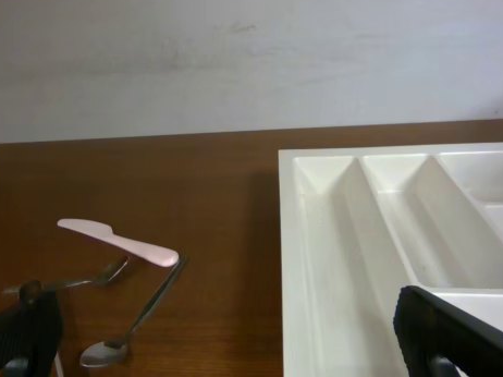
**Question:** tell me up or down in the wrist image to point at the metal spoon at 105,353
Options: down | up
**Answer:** down

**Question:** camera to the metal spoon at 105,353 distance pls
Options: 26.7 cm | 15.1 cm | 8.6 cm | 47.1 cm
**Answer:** 26.7 cm

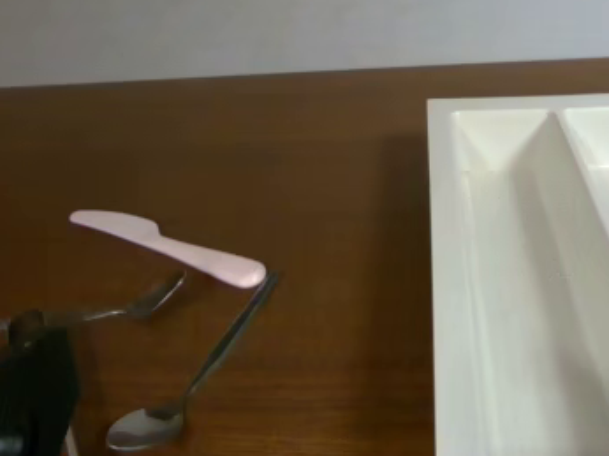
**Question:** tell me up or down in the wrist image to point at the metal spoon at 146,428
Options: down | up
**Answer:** down

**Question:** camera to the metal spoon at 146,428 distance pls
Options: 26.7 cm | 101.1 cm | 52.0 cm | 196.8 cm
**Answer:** 26.7 cm

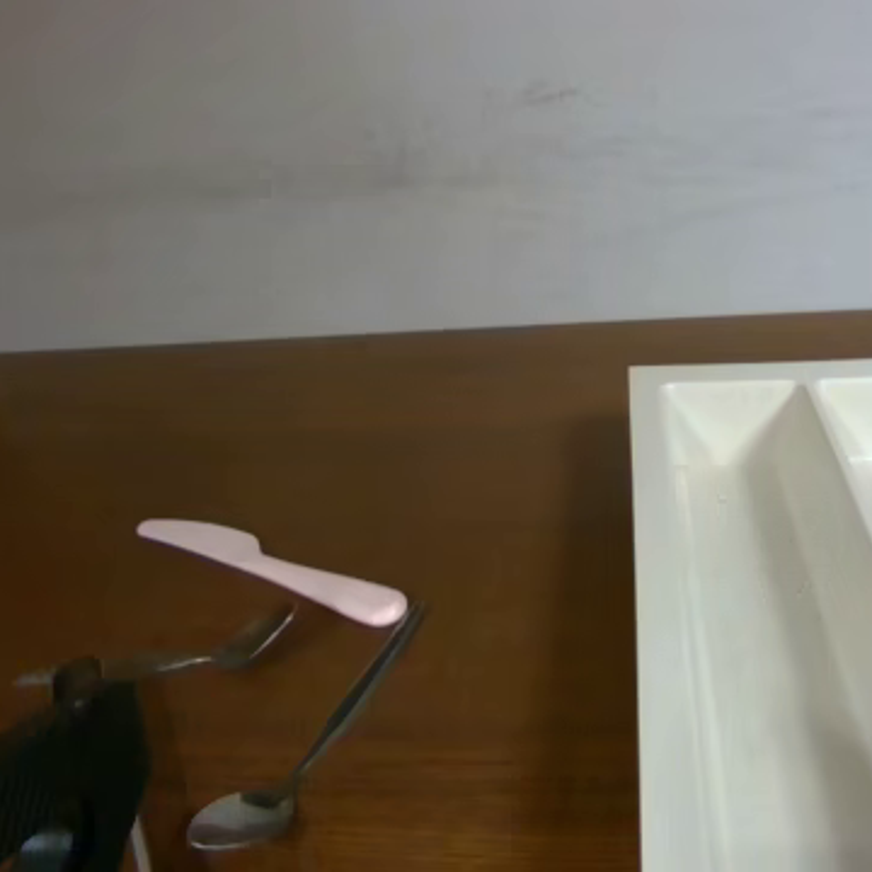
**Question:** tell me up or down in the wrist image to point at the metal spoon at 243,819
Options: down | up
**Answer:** down

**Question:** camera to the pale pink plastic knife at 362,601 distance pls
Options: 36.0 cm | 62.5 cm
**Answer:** 36.0 cm

